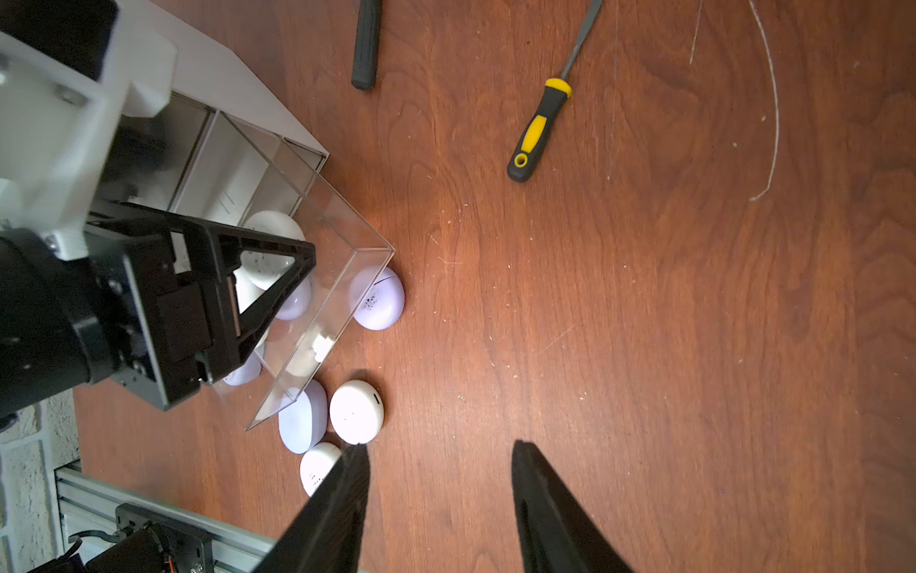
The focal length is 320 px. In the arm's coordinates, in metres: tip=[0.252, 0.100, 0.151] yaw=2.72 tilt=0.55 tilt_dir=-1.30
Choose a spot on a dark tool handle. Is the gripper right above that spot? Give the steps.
Dark tool handle: pixel (366, 45)
Spot straight below the gripper: (520, 348)
Error right in the picture ≈ -0.120 m
Error up in the picture ≈ 0.216 m
Picture right, in the arm's axes = (cos(yaw), sin(yaw)) = (cos(2.72), sin(2.72)) = (-0.912, 0.409)
Picture up, in the arm's axes = (-sin(yaw), cos(yaw)) = (-0.409, -0.912)
Move = error right · picture right + error up · picture up = -0.120 · (-0.912, 0.409) + 0.216 · (-0.409, -0.912) = (0.021, -0.246) m
Goal = tip + move = (0.252, 0.100) + (0.021, -0.246) = (0.273, -0.146) m
Distance to move = √(0.021² + (-0.246)²) = 0.247 m
Lined up (within 0.02 m)? 0.247 ≥ 0.02, so no
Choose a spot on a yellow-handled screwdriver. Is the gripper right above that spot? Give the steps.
Yellow-handled screwdriver: pixel (537, 128)
Spot straight below the gripper: (520, 348)
Error right in the picture ≈ 0.012 m
Error up in the picture ≈ 0.136 m
Picture right, in the arm's axes = (cos(yaw), sin(yaw)) = (cos(2.72), sin(2.72)) = (-0.912, 0.409)
Picture up, in the arm's axes = (-sin(yaw), cos(yaw)) = (-0.409, -0.912)
Move = error right · picture right + error up · picture up = 0.012 · (-0.912, 0.409) + 0.136 · (-0.409, -0.912) = (-0.067, -0.119) m
Goal = tip + move = (0.252, 0.100) + (-0.067, -0.119) = (0.185, -0.019) m
Distance to move = √((-0.067)² + (-0.119)²) = 0.137 m
Lined up (within 0.02 m)? 0.137 ≥ 0.02, so no
